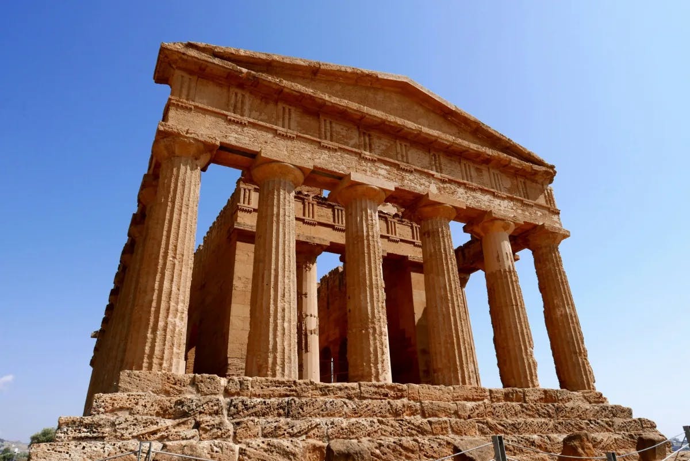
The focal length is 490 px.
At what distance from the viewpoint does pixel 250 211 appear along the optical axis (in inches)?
584

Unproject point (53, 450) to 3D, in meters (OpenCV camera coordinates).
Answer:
(-3.54, 2.68, 6.00)

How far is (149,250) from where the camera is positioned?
31.7 feet

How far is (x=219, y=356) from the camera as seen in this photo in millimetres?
13734

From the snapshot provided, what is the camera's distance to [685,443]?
708 cm

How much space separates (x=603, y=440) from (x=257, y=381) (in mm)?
7408

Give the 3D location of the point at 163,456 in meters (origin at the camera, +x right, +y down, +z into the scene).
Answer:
(-2.36, 2.92, 6.39)

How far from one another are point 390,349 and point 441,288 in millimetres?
5727

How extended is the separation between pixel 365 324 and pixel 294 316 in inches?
69.5

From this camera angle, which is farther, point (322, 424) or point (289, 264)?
point (289, 264)

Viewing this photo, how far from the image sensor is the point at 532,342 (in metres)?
13.0

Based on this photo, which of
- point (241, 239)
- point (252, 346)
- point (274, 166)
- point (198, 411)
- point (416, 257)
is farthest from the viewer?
point (416, 257)

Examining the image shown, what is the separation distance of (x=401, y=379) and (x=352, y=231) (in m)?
6.79

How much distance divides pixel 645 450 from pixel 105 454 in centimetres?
862

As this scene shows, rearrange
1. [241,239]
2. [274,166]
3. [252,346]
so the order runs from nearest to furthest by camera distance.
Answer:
1. [252,346]
2. [274,166]
3. [241,239]

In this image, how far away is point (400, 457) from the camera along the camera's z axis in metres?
8.11

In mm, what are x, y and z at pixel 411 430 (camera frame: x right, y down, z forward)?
(1180, 3518, 8695)

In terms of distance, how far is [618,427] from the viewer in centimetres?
1110

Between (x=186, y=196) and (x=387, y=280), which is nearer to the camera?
(x=186, y=196)

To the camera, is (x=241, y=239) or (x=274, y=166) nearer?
(x=274, y=166)

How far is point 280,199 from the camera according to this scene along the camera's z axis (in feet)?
36.8

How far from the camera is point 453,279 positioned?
12.8m

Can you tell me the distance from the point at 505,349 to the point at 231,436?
8.28m
